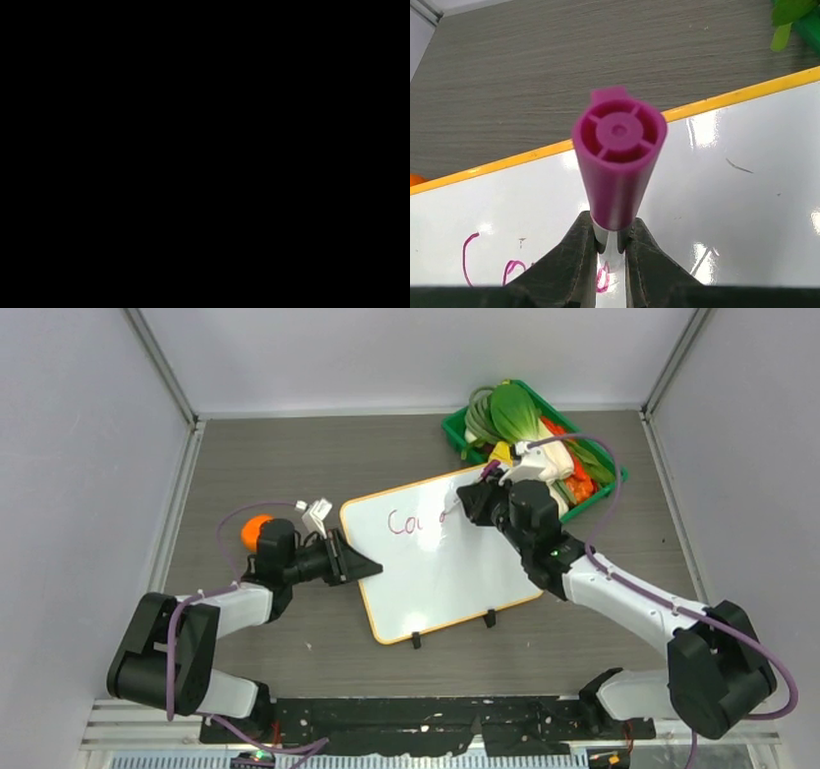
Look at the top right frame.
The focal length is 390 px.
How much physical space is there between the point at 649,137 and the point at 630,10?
1.512 feet

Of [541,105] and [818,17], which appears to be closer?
[818,17]

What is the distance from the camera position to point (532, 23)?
0.583 metres

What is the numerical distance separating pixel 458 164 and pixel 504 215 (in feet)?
1.101

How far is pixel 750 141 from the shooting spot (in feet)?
0.544

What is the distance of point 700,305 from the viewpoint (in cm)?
3.3

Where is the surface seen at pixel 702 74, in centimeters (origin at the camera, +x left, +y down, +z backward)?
(-8.8, -8.0, -39.3)

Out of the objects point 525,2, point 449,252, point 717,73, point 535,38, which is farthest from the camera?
point 525,2

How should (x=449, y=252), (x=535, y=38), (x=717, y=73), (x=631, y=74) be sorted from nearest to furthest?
(x=449, y=252)
(x=717, y=73)
(x=631, y=74)
(x=535, y=38)

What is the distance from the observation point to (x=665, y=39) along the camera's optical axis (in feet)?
1.440

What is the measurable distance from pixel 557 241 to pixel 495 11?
54.6 cm

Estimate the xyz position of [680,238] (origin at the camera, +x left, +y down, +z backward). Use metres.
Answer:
(-0.031, 0.041, -0.184)

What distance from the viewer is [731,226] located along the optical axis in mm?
174

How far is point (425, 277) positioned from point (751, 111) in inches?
9.32

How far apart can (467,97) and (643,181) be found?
570mm

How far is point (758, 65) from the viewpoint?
36.5 centimetres

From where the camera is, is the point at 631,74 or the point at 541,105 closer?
the point at 631,74

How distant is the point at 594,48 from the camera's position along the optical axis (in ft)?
1.611

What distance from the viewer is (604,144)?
0.196ft

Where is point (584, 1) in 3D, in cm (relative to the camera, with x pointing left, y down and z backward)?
(4.2, -20.9, -54.3)

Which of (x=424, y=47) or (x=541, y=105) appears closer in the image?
(x=541, y=105)

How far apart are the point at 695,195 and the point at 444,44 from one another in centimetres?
64.7

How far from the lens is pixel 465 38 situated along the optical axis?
66.4 cm
